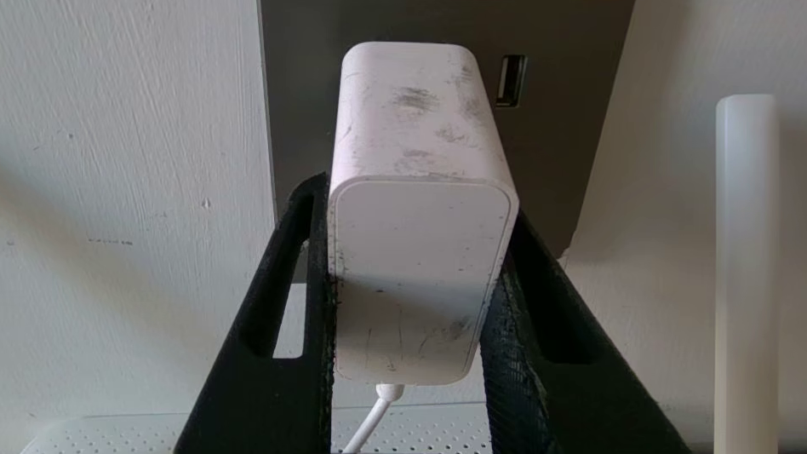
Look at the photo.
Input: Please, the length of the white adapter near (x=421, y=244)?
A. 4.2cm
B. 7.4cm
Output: B. 7.4cm
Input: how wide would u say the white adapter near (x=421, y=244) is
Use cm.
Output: 3.1cm.
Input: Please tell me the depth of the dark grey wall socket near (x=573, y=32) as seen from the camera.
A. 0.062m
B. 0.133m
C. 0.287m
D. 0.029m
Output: B. 0.133m
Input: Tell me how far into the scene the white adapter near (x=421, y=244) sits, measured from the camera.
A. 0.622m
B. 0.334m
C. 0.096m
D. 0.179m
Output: C. 0.096m
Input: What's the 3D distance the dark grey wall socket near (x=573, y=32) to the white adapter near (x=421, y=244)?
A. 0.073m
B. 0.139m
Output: A. 0.073m
